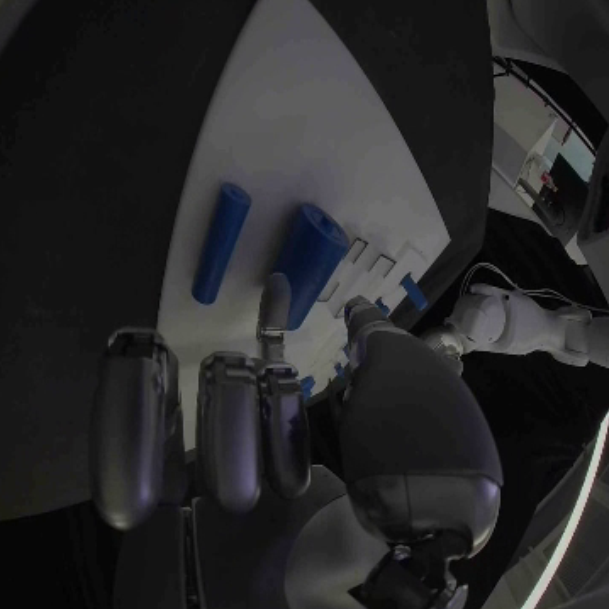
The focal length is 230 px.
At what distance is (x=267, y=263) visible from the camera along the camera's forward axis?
5.56 inches

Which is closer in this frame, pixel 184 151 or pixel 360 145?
pixel 184 151

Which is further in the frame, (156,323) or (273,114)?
(156,323)

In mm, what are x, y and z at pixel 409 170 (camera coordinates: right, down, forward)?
(81, -85, 158)

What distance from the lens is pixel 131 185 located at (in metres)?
0.072

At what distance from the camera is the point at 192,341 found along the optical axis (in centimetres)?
14.5

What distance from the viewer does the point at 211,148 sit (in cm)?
8.0

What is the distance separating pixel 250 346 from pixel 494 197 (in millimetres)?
1641

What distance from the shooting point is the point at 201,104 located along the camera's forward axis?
0.070m

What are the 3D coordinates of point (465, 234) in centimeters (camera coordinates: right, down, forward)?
(31.8, -11.8, 38.4)

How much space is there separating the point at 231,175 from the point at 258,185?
1.5cm

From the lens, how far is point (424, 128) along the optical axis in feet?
0.448

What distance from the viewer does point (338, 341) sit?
1.074 ft

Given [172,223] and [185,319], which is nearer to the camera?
[172,223]

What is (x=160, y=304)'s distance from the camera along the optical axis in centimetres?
11.3

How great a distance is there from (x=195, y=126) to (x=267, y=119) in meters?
0.029

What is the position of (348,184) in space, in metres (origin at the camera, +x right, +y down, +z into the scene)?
(0.027, -0.060, 0.135)

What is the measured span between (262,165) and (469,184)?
0.929 feet

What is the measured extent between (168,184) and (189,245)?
2.7 centimetres

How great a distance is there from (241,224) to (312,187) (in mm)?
47

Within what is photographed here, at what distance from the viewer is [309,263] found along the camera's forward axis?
121 millimetres
